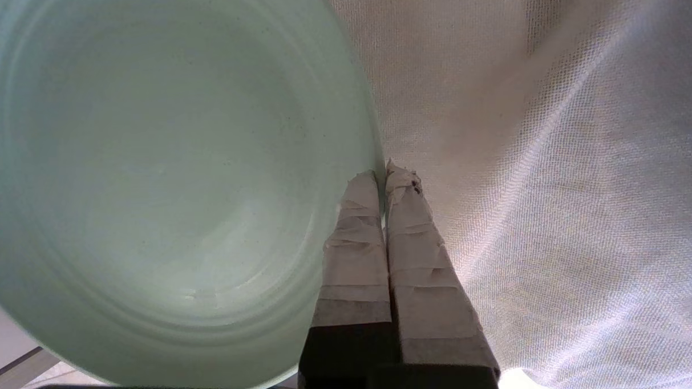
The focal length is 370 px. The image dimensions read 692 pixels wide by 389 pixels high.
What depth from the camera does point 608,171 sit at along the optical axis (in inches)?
4.57

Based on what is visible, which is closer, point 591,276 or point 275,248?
point 591,276

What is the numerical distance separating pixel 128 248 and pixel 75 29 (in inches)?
4.05

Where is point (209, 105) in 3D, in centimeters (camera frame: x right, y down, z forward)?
(-6.3, -4.1, 17.0)

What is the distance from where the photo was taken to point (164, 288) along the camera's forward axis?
192 mm

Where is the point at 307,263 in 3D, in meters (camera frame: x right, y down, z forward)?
(-0.018, 0.032, 0.171)

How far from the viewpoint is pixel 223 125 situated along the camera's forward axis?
0.564 feet

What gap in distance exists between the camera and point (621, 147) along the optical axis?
11.3 cm

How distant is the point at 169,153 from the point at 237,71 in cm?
5.4

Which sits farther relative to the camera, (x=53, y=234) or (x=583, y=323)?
(x=53, y=234)

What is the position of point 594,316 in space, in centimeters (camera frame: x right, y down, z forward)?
(9.3, 4.5, 13.5)

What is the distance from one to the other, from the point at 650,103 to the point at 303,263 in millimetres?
141

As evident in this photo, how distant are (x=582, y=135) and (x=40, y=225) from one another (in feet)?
0.759

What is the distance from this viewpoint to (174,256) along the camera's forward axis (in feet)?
0.627

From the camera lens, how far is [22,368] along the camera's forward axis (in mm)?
213

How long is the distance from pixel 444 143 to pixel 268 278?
0.106m

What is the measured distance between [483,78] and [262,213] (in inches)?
4.44

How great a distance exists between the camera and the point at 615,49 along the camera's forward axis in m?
0.106

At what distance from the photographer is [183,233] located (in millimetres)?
189

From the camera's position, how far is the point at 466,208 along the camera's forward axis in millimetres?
139
